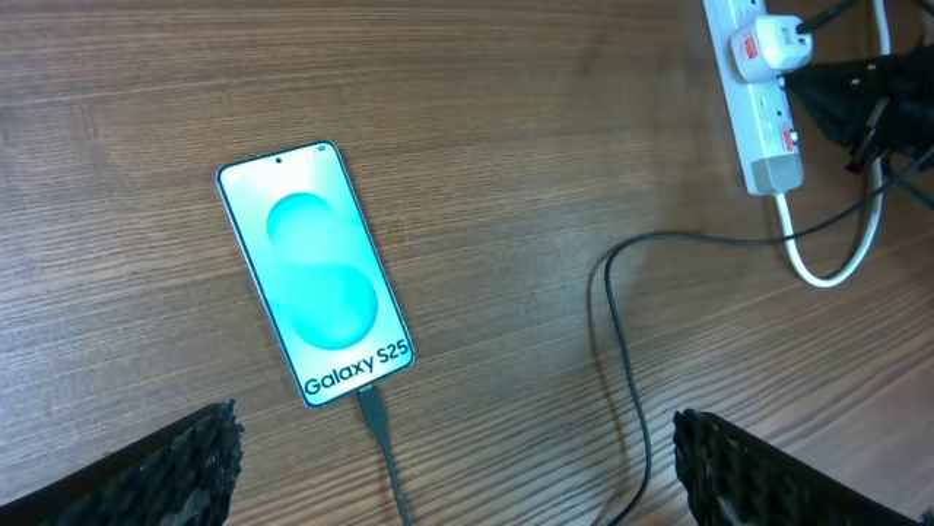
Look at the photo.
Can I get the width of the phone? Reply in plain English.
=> To grasp the phone, the gripper must open about 2.7 inches.
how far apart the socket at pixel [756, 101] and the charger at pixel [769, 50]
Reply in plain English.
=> In the real scene, the socket at pixel [756, 101] and the charger at pixel [769, 50] are separated by 1.8 inches, point to point.
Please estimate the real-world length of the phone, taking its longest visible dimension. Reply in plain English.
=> The estimate for the length of the phone is 5.7 inches.
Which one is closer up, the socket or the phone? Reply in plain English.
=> The socket and the phone differ in depth, and the closer of them is the phone.
